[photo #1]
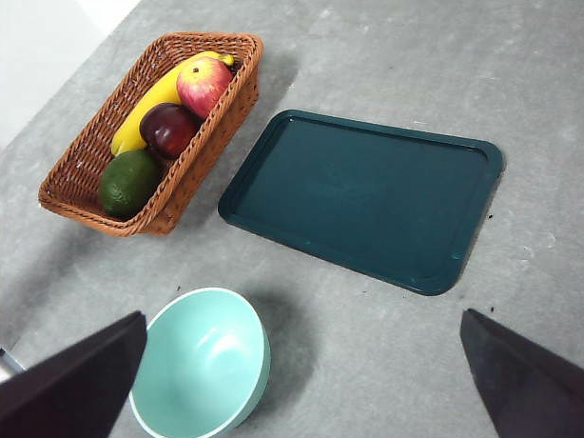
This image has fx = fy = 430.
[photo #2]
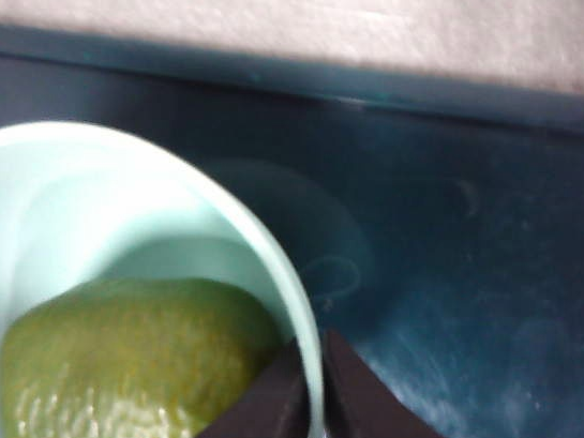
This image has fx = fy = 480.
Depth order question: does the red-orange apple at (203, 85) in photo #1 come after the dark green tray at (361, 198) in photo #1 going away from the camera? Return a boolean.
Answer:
True
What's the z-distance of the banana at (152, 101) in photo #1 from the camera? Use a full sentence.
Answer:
The camera is separated from the banana at (152, 101) in photo #1 by 54.7 centimetres.
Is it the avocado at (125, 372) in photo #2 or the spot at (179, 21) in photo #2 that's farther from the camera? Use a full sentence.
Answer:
Checking the avocado at (125, 372) in photo #2 against the spot at (179, 21) in photo #2, the farther from the camera turns out to be the spot at (179, 21) in photo #2.
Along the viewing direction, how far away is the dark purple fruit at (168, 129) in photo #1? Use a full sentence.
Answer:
The dark purple fruit at (168, 129) in photo #1 has a depth from the camera of 49.9 centimetres.
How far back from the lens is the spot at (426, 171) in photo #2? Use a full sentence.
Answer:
Relative to the camera, the spot at (426, 171) in photo #2 sits at a depth of 13.7 centimetres.
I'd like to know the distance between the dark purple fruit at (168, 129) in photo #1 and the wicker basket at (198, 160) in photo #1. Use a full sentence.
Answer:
The Euclidean distance from the dark purple fruit at (168, 129) in photo #1 to the wicker basket at (198, 160) in photo #1 measures 5.3 centimetres.
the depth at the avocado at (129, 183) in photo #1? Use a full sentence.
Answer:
In camera coordinates, the avocado at (129, 183) in photo #1 has a depth of 47.6 centimetres.
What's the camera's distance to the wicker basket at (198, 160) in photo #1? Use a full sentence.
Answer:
The wicker basket at (198, 160) in photo #1 appears at a camera distance of 49.0 centimetres.
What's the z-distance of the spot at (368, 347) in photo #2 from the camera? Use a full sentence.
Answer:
The image puts the spot at (368, 347) in photo #2 at a depth of 14.4 centimetres.
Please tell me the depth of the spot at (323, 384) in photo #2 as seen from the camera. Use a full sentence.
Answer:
The spot at (323, 384) in photo #2 has a depth from the camera of 10.2 centimetres.
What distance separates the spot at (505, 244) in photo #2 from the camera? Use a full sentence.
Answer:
The image puts the spot at (505, 244) in photo #2 at a depth of 13.3 centimetres.
